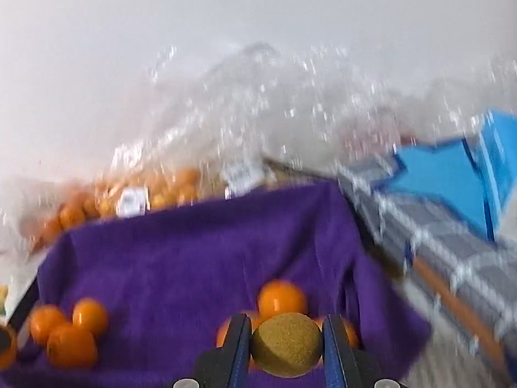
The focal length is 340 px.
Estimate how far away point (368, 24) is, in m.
0.38
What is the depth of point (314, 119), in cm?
40.9
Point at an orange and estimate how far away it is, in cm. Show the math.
Location: (278, 296)
Edges: (258, 301), (304, 295)
Apparent size = sqrt((304 - 258)**2 + (301 - 295)**2) = 46 px
Physical size ~ 3.2 cm
Distance = focal length * physical size / apparent size = 340 * 3.2 / 46 = 23.7 cm
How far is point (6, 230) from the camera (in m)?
0.30
